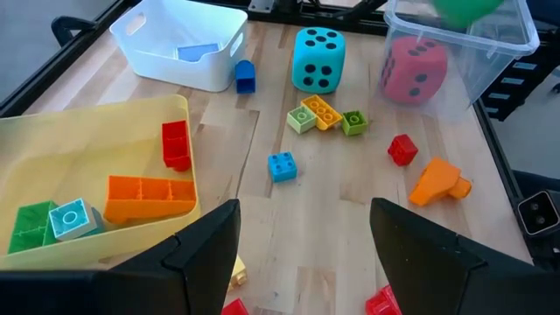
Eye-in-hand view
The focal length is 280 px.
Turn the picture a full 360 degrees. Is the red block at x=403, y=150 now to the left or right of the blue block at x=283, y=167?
Right
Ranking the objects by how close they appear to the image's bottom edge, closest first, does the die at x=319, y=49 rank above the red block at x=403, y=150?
No
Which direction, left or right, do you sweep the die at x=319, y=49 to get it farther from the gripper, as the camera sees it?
Right
